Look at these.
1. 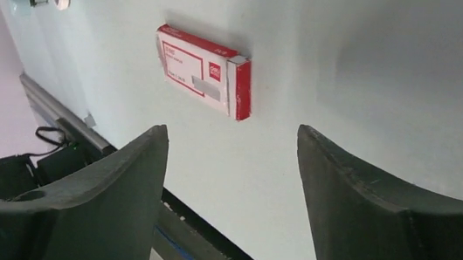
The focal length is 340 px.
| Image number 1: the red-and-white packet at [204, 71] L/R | left |
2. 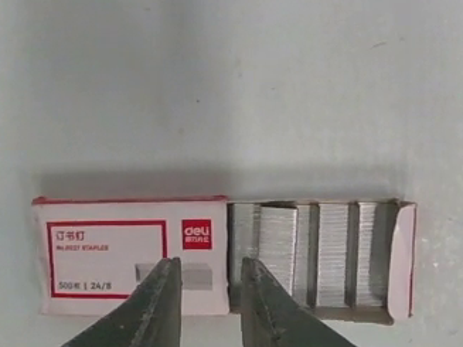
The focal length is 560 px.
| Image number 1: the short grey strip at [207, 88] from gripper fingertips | 60 mm |
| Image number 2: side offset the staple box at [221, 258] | right 3 mm |
